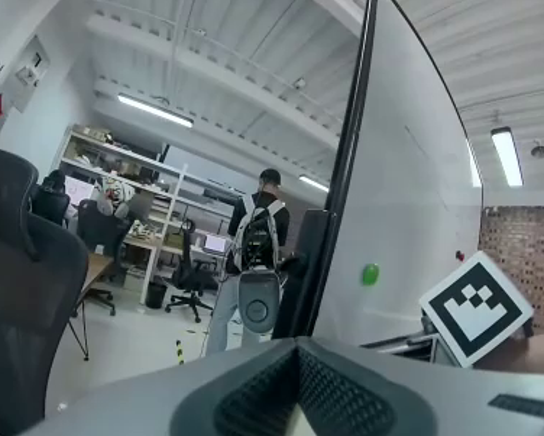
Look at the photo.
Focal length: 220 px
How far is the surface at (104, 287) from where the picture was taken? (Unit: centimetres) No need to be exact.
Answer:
238cm.
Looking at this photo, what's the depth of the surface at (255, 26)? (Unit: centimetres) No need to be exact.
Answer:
175cm.
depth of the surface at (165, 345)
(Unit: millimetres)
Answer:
1767mm.
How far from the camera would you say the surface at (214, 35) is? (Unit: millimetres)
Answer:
1946mm.
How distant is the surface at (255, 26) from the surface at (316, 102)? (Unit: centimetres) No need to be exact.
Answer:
122cm.
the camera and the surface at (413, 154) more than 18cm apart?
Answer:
Yes.
